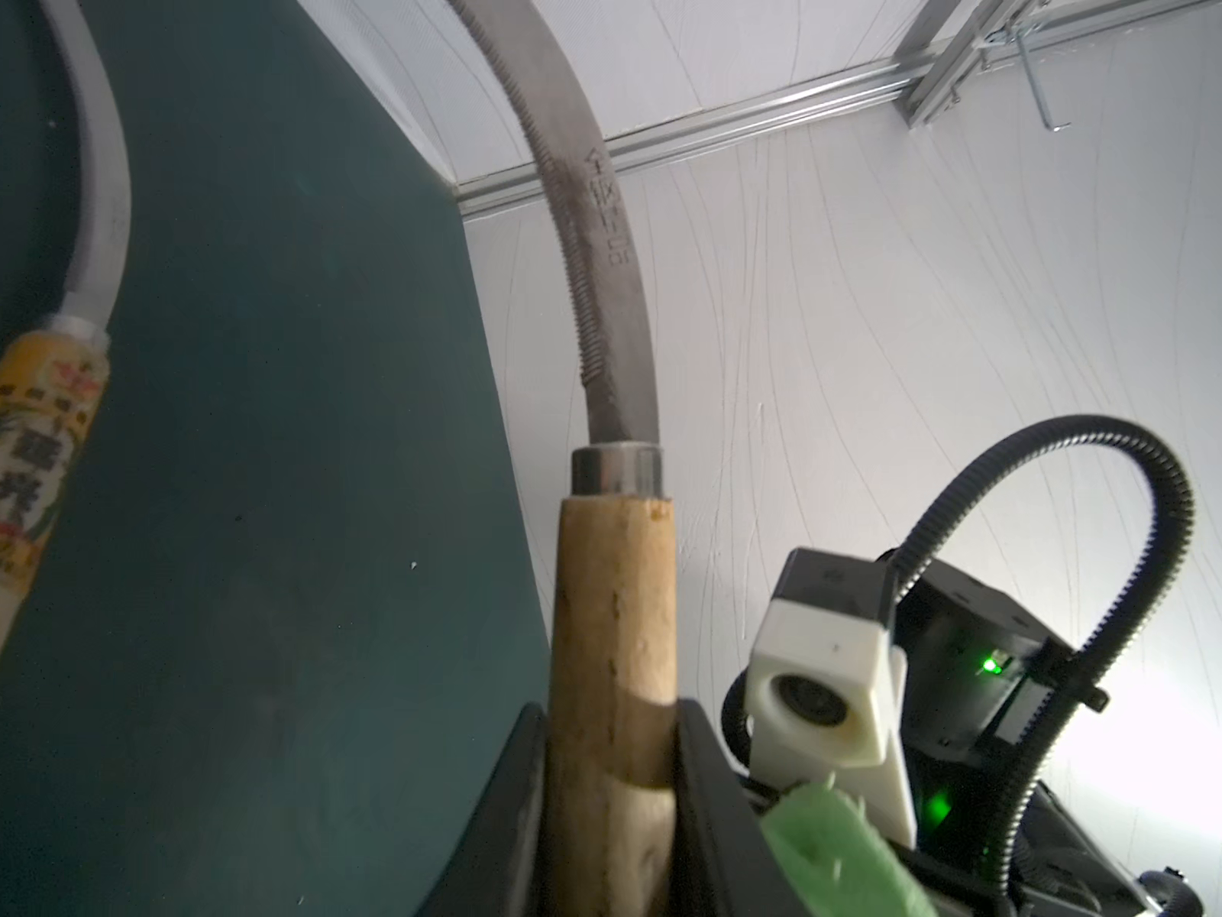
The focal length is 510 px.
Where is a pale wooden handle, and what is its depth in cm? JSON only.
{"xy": [611, 692], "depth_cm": 6.8}
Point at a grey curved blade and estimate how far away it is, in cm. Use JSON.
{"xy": [606, 265], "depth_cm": 8.1}
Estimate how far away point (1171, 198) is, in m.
0.580
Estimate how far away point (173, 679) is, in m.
0.164
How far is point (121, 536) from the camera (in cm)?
15.6
